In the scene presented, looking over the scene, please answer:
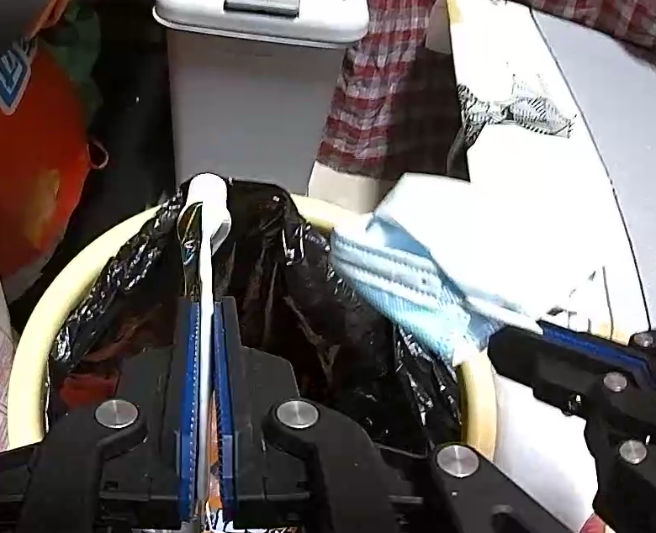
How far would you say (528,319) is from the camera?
0.520 feet

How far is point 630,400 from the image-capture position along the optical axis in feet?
0.38

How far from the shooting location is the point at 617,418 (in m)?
0.11

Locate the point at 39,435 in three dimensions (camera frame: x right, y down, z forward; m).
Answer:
(-0.145, 0.095, 0.233)

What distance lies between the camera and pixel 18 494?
0.06m

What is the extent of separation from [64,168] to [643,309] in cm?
49.2

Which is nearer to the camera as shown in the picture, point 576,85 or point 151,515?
point 151,515

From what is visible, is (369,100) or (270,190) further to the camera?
(369,100)

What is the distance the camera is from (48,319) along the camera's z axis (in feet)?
0.87

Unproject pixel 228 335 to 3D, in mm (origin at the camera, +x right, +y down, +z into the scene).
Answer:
(-20, 15, 106)

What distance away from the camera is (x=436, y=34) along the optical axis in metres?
0.63

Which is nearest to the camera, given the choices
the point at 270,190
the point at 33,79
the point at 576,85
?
the point at 270,190

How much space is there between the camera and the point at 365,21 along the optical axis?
420 millimetres

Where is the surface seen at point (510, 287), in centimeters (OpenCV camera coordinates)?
(6.0, 0.8, 16.3)

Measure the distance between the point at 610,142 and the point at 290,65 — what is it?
1.054ft

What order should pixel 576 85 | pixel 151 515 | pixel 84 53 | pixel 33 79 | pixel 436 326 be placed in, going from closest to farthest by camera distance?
1. pixel 151 515
2. pixel 436 326
3. pixel 33 79
4. pixel 576 85
5. pixel 84 53

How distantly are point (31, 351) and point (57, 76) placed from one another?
28.7 centimetres

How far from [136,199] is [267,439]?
0.53 m

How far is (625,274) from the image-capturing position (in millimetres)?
349

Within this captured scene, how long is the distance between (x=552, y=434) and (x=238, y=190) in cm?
24.0

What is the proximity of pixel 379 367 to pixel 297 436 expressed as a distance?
0.25 meters

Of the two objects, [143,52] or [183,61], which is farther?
[143,52]

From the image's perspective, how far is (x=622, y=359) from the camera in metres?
0.13
